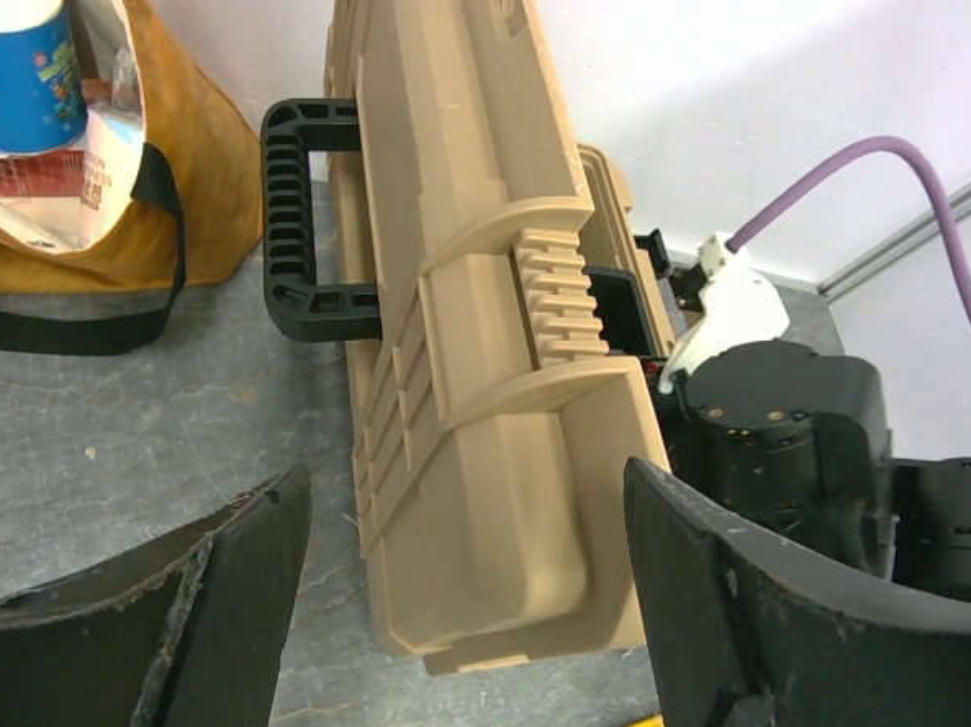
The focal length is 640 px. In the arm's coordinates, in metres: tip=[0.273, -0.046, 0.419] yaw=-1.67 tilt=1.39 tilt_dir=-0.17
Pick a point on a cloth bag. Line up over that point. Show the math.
Cloth bag: pixel (179, 180)
Spot straight below the gripper: (265, 666)
Error right in the image ≈ -0.115 m
Error up in the image ≈ 0.260 m
Image right, in the arm's axes = (cos(yaw), sin(yaw)) = (cos(-1.67), sin(-1.67)) = (-0.099, -0.995)
Image up, in the arm's axes = (-sin(yaw), cos(yaw)) = (0.995, -0.099)
Move = error right × image right + error up × image up = -0.115 × (-0.099, -0.995) + 0.260 × (0.995, -0.099) = (0.270, 0.089) m
New position = tip + move = (0.273, -0.046) + (0.270, 0.089) = (0.543, 0.043) m
Length of the move = √(0.270² + 0.089²) = 0.284 m
Lined up to begin with (within 0.02 m)? 0.284 ≥ 0.02, so no
